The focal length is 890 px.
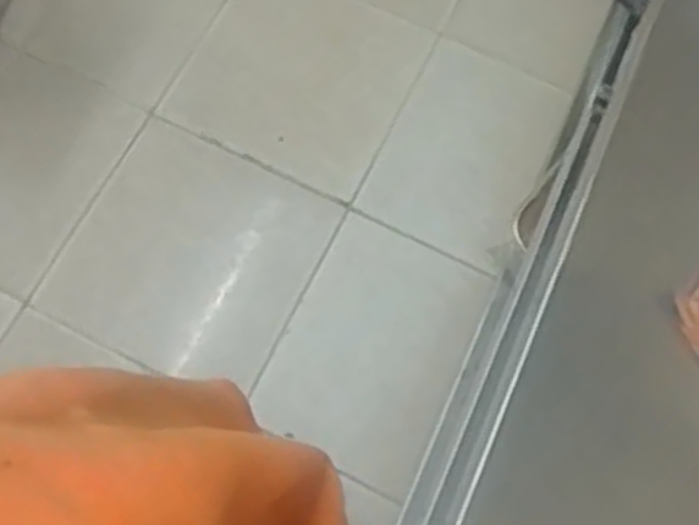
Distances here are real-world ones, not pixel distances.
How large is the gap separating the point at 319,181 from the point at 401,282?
0.220 m

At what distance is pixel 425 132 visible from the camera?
1.540 meters

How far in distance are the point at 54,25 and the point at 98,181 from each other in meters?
0.303

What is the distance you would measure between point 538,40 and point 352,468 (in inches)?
33.04

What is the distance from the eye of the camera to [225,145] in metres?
1.504

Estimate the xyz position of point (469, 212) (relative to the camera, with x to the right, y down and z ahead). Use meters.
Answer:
(0.198, -0.085, 1.486)

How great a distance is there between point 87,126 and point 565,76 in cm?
85.1

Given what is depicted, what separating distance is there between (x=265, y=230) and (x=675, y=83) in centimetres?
80.6

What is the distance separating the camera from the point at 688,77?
30.06 inches

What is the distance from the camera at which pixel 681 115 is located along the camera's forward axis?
759mm

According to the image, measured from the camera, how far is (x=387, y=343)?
143.8 centimetres

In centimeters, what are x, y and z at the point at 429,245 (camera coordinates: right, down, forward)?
(13.0, -3.0, 146.8)

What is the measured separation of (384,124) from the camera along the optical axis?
1554 mm

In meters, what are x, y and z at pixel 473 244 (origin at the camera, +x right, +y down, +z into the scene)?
(0.201, -0.032, 1.471)

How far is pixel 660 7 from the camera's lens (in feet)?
2.596

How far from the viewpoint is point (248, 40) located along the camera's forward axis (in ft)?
5.202

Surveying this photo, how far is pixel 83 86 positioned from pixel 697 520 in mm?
1158

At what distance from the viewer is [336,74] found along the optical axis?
1572mm
